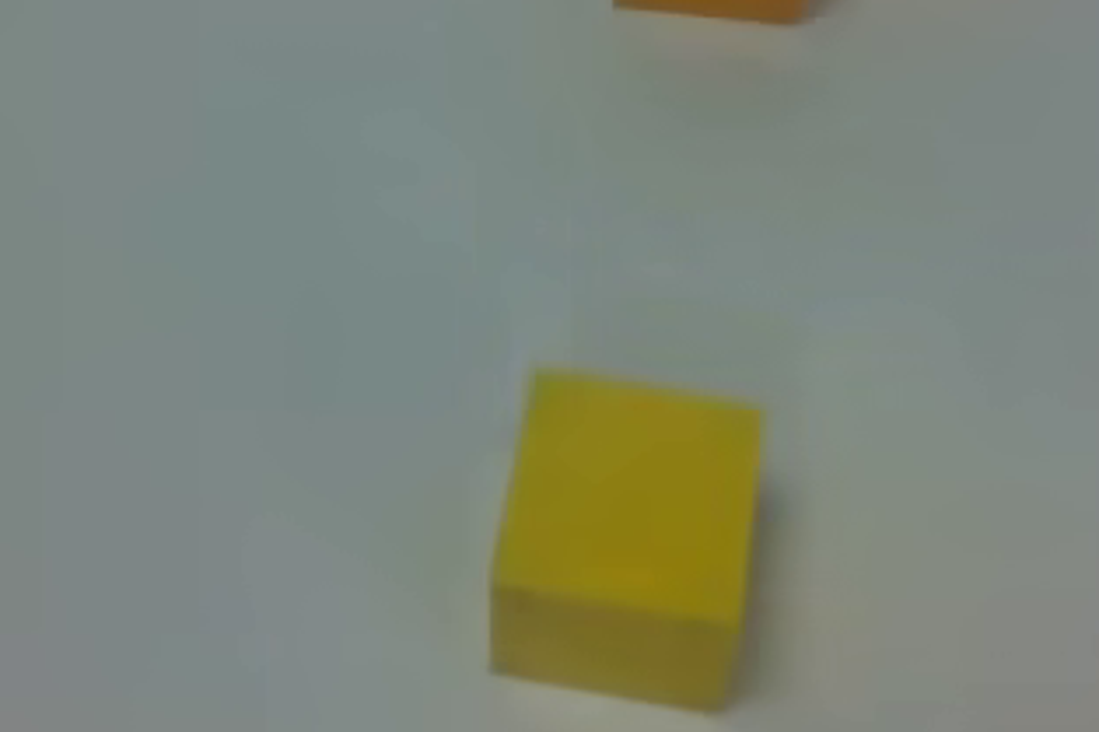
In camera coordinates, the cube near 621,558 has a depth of 34.5 centimetres.
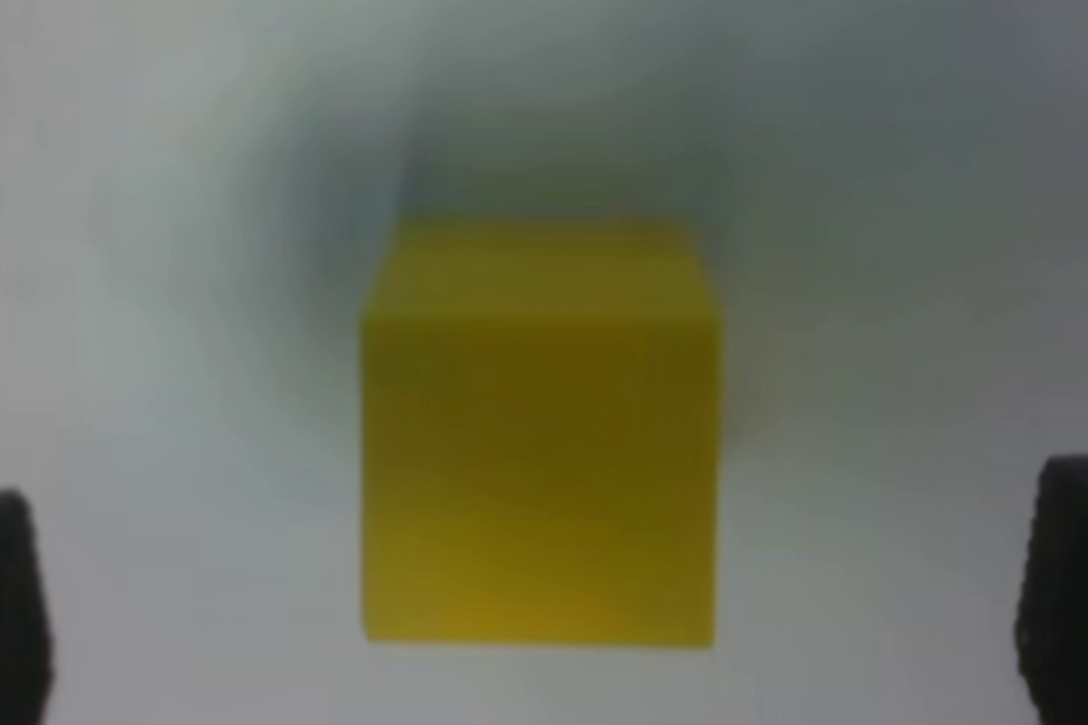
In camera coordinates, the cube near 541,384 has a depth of 14.6 centimetres.
